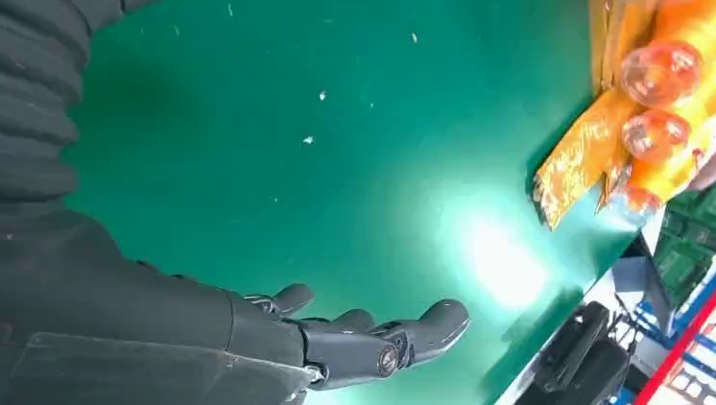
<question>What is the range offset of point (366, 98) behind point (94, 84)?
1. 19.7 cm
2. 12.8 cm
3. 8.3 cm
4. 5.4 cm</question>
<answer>3</answer>
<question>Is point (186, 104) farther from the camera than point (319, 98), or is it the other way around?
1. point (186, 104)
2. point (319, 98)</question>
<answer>2</answer>
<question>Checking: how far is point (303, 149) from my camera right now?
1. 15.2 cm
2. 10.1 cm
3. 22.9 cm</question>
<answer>3</answer>
